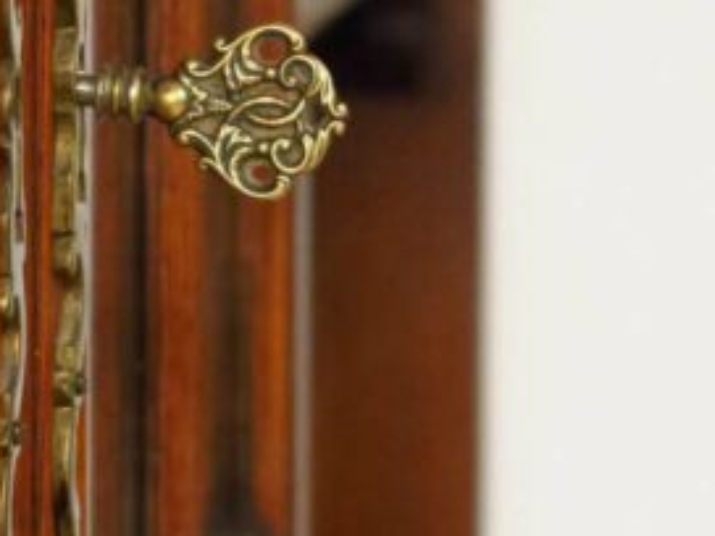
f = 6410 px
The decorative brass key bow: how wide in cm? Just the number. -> 3.1
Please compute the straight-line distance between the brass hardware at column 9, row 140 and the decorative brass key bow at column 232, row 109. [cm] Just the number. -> 9.8
